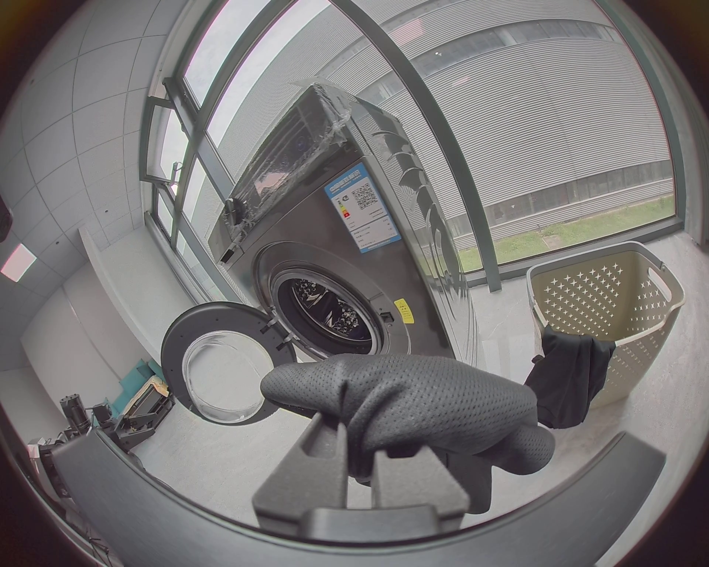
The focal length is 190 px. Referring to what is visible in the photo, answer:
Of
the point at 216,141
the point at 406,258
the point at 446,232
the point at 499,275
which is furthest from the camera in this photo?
the point at 216,141

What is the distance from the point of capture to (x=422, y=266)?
0.262m

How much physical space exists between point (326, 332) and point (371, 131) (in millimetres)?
560

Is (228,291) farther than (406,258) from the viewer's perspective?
Yes

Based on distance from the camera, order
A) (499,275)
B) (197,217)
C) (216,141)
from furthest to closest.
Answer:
1. (197,217)
2. (216,141)
3. (499,275)

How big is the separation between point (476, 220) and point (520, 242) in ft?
1.136

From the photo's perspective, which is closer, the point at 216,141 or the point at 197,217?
the point at 216,141

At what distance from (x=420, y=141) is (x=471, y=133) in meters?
0.239

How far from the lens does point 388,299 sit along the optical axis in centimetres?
32.0

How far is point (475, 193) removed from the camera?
2.140 feet

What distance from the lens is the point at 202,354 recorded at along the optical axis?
18.13 inches

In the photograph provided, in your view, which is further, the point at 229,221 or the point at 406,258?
the point at 229,221

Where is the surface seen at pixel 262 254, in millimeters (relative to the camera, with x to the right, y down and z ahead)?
(-211, -66, 411)

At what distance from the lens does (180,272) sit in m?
2.882

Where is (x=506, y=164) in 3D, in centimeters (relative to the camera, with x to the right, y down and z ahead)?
(67.9, -53.0, 62.9)

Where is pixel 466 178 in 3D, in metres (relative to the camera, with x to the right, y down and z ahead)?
(0.442, -0.415, 0.636)

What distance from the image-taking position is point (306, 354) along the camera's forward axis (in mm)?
638

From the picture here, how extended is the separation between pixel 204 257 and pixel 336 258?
278.2 cm

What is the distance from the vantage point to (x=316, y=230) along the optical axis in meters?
0.296

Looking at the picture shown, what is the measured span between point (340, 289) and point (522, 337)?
71.4cm

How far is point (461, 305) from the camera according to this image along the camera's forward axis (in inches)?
17.20

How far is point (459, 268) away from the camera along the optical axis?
1.736ft

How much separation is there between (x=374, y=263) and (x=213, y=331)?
51.7 centimetres
